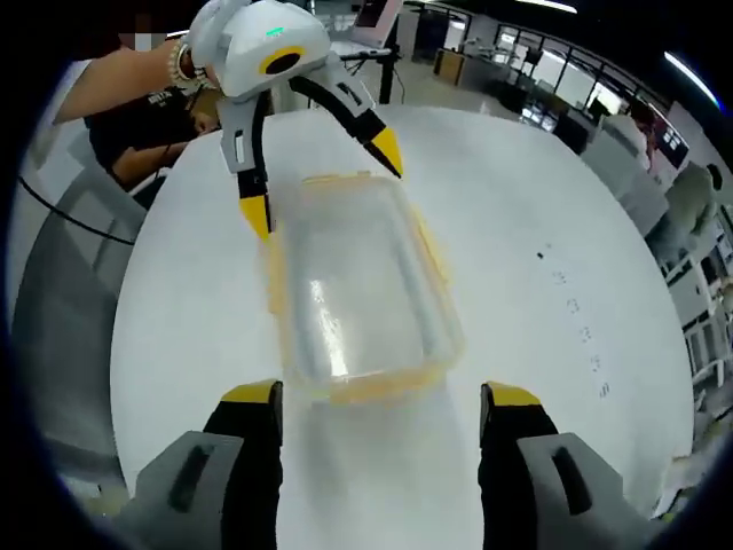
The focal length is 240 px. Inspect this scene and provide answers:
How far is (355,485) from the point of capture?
14.2 centimetres

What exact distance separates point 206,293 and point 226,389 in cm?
10.3

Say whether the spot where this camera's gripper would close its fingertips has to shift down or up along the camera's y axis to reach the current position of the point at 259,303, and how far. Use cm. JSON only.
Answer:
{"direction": "up", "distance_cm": 3.3}

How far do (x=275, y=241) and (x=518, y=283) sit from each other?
0.28 metres

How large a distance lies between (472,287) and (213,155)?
0.50m

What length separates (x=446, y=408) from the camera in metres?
0.18

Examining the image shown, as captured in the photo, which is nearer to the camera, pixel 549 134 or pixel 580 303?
pixel 580 303

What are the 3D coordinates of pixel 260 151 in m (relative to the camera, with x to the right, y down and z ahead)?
(-0.090, -0.100, 0.155)

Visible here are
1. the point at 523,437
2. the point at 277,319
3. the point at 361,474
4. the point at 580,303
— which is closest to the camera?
the point at 523,437

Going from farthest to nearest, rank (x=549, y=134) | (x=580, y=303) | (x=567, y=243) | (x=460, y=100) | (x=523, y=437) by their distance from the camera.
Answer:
(x=460, y=100), (x=549, y=134), (x=567, y=243), (x=580, y=303), (x=523, y=437)

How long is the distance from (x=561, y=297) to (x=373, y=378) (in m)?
0.26

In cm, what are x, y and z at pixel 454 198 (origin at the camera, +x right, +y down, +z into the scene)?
(10.9, -11.2, 31.3)

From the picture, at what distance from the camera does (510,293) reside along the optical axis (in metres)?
0.24

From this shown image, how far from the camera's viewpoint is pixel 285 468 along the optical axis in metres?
0.14

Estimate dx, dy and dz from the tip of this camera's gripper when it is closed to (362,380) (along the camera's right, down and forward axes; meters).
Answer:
(-0.022, 0.028, 0.060)

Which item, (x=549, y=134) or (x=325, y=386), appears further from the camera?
(x=549, y=134)

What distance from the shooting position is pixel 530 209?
0.33 m

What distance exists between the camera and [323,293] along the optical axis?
0.23m

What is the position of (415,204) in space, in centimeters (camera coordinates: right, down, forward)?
(5.1, -9.6, 29.7)

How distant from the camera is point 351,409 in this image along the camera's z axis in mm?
175

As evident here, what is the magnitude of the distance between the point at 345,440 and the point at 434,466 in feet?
0.26

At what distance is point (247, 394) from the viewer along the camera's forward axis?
86 millimetres

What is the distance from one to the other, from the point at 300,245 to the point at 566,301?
334mm

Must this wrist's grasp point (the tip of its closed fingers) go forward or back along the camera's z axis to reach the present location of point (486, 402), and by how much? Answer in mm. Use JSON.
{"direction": "back", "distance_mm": 44}

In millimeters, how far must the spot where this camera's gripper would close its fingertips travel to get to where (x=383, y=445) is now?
85

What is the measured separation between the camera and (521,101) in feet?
9.68

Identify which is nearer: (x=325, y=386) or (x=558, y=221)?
(x=325, y=386)
